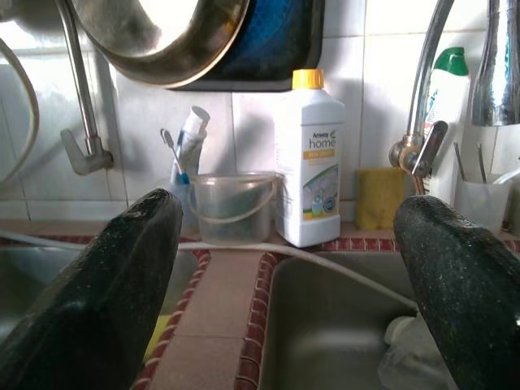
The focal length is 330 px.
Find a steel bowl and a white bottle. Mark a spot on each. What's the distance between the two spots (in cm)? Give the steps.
Steel bowl: at (165, 44), depth ≈ 39.7 cm
White bottle: at (309, 118), depth ≈ 38.9 cm
Offset in the image plane ≈ 19.8 cm
Depth offset = 39.7 − 38.9 = 0.8 cm
Total distance = √(offset in the image plane² + depth offset²) = √(19.8² + 0.8²) = 19.8 cm
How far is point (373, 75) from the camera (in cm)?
46.0
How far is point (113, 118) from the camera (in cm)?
51.4
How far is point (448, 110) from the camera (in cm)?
40.7
